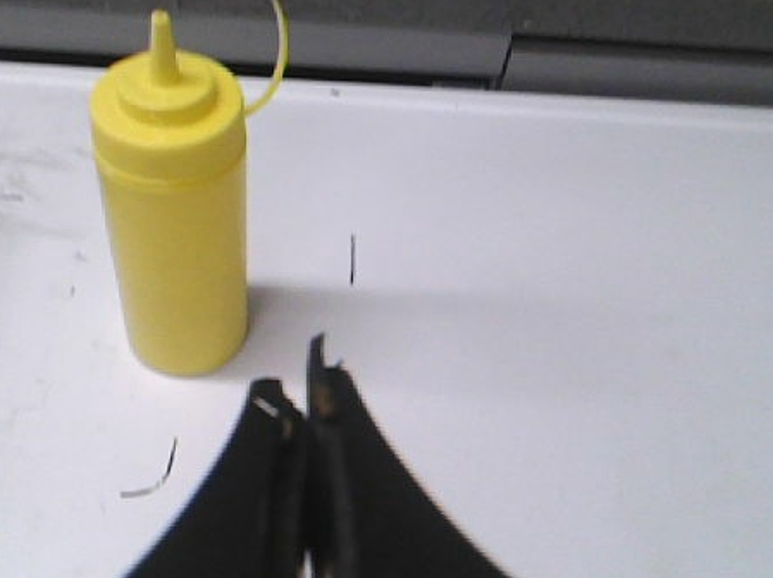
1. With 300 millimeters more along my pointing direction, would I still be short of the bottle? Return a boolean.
false
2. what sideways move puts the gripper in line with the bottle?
49 millimeters to the left.
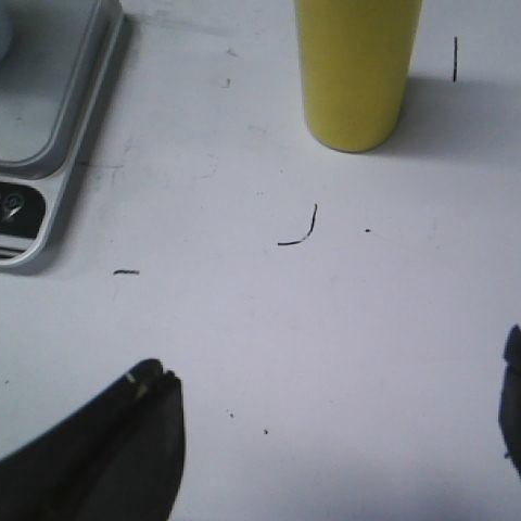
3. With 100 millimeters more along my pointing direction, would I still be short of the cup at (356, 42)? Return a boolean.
true
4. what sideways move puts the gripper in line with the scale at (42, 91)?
174 millimeters to the left.
